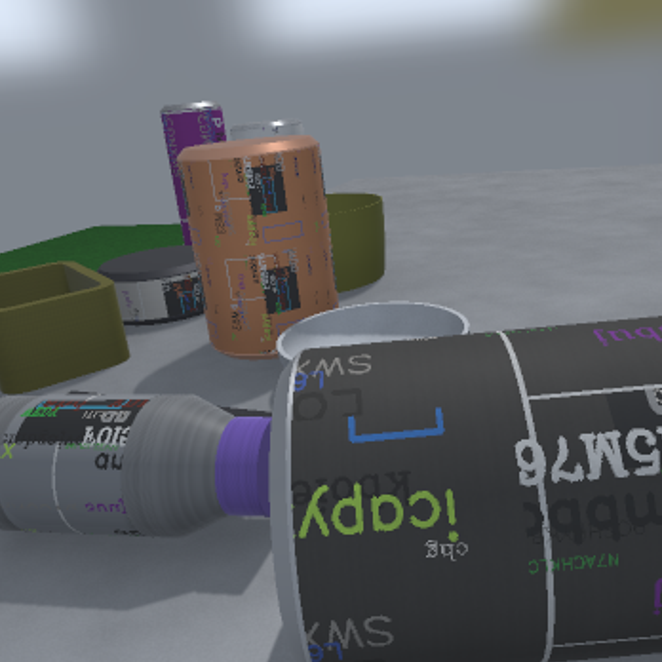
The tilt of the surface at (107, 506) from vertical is 4 degrees.
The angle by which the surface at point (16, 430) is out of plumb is 56 degrees.
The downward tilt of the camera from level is 19 degrees.
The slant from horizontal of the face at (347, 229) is 88 degrees.
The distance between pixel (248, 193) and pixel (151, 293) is 5 in.
